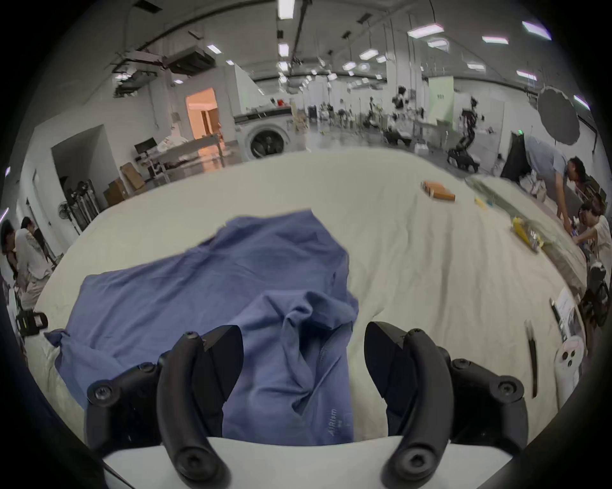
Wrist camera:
* **camera-nearest of the surface at (x=378, y=246) and the surface at (x=305, y=153):** surface at (x=378, y=246)
* **camera-nearest of the surface at (x=150, y=275) and the surface at (x=198, y=145):** surface at (x=150, y=275)
* **camera-nearest of the surface at (x=420, y=182) and the surface at (x=408, y=245):** surface at (x=408, y=245)
